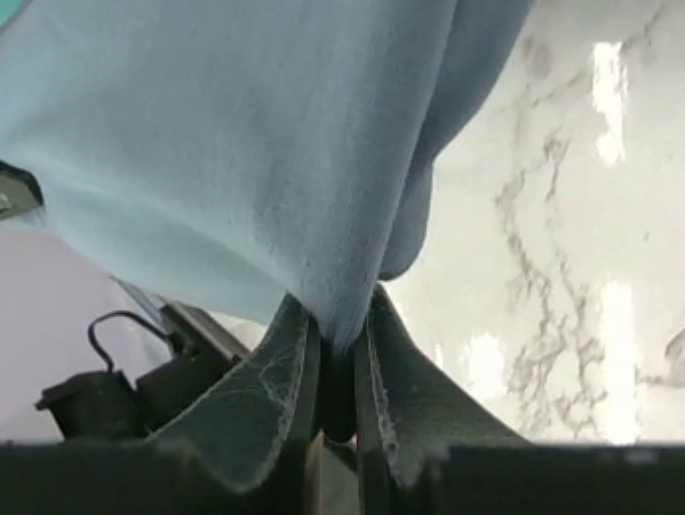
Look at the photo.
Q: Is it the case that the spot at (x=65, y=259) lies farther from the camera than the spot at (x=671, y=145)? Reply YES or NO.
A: YES
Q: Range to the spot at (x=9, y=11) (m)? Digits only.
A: 0.531
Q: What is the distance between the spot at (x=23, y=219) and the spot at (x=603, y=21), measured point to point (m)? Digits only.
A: 0.225
